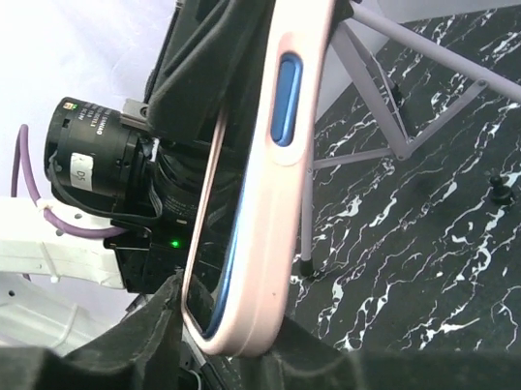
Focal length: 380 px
distance from fingertips to the phone? Report lengths in inches. Tell me briefly.
Straight-line range from the fingertips to the phone: 2.9 inches.
